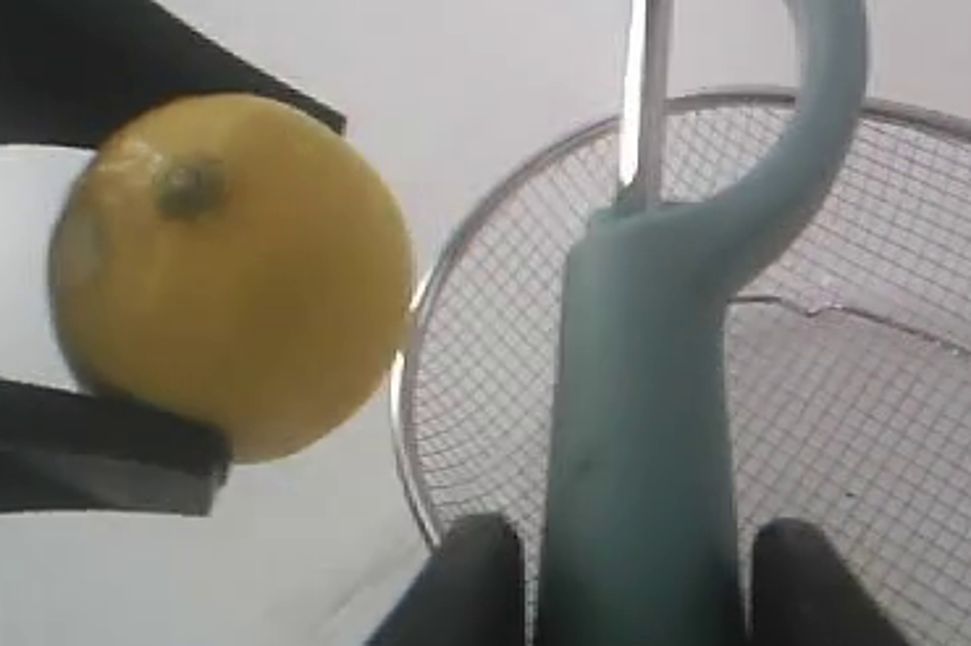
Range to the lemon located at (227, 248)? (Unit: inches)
Roughly 7.5 inches.

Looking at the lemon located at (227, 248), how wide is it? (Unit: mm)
Roughly 55 millimeters.

